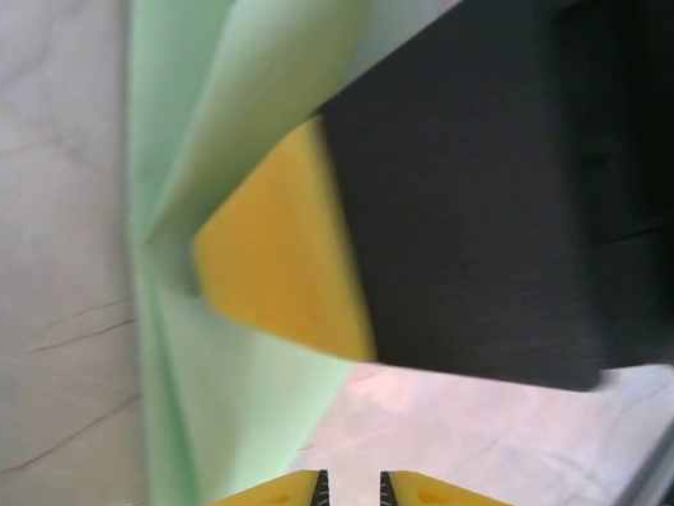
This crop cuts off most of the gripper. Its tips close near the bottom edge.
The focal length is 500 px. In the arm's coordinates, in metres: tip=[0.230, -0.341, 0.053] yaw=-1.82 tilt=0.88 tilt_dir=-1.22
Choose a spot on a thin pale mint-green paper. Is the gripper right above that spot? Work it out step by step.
Thin pale mint-green paper: pixel (225, 75)
Going straight down, the gripper lands at: (252, 457)
Error right in the image: about -0.010 m
Error up in the image: about 0.084 m
Image right, in the arm's axes = (cos(yaw), sin(yaw)) = (cos(-1.82), sin(-1.82)) = (-0.247, -0.969)
Image up, in the arm's axes = (-sin(yaw), cos(yaw)) = (0.969, -0.247)
Move = error right * image right + error up * image up = -0.010 * (-0.247, -0.969) + 0.084 * (0.969, -0.247) = (0.084, -0.011) m
New position = tip + move = (0.230, -0.341) + (0.084, -0.011) = (0.314, -0.352) m
Distance to move = sqrt(0.084^2 + (-0.011)^2) = 0.085 m
Lined up (within 0.02 m)? 0.085 >= 0.02, so no
